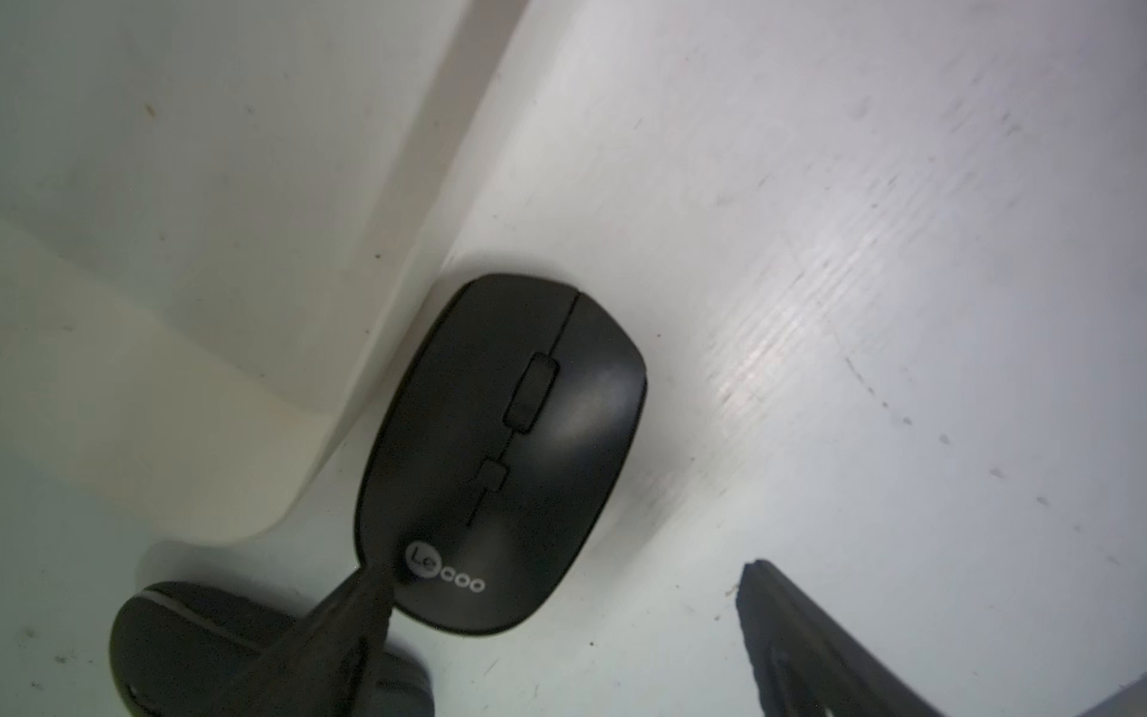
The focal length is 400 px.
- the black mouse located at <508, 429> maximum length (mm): 90
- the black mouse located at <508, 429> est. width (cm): 5.8
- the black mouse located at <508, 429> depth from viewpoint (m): 0.099
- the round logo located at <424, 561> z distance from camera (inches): 4.1
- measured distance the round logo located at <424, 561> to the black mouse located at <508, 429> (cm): 4.0
